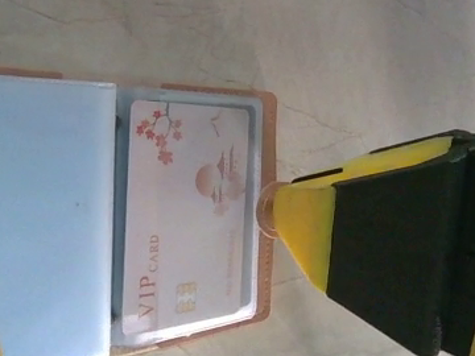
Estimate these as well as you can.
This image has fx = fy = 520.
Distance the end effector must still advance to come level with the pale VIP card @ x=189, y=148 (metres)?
Around 0.111 m forward.
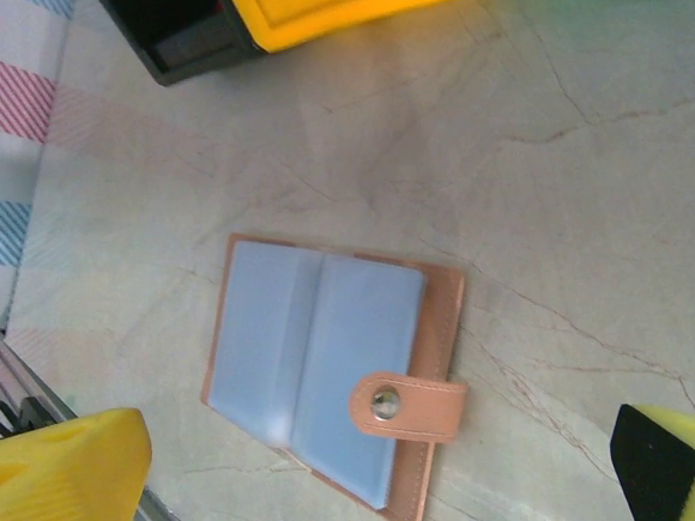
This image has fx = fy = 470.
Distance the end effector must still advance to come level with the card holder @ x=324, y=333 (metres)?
Around 0.110 m forward.
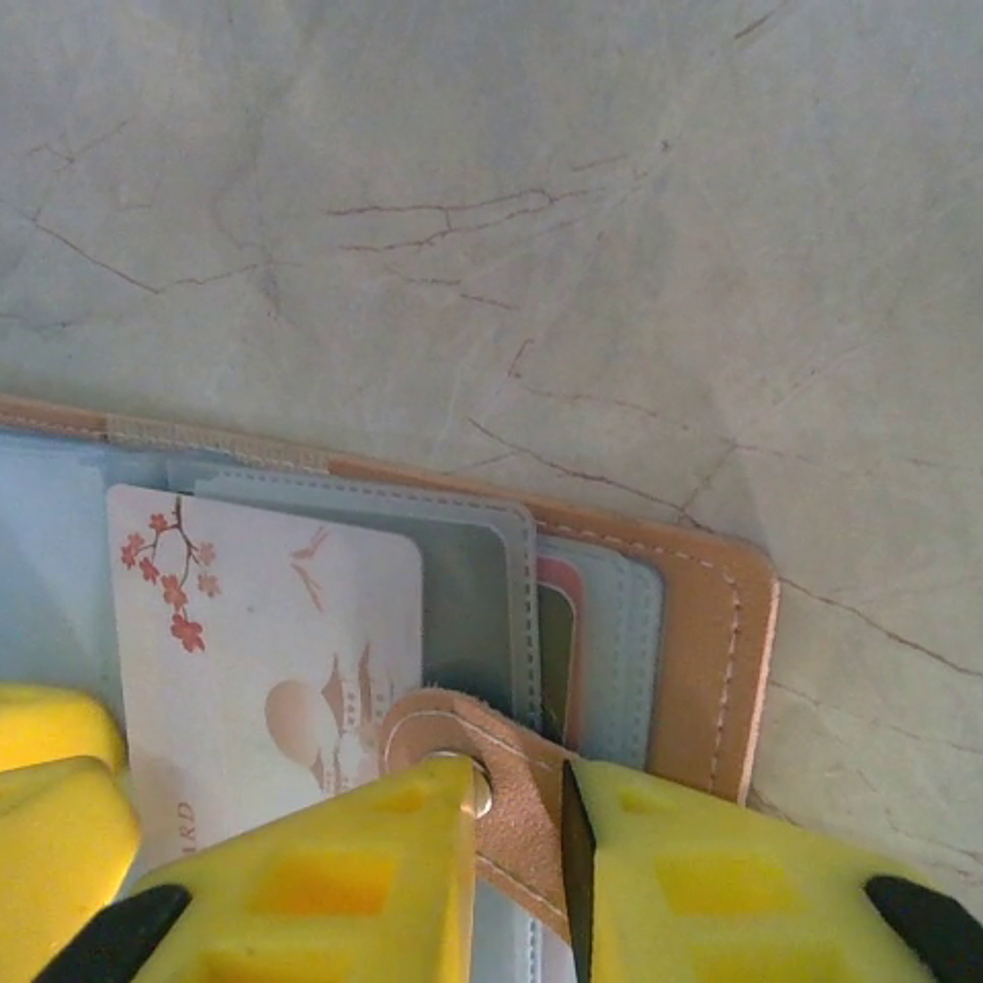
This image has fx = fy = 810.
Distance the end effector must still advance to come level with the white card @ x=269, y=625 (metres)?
Around 0.021 m forward.
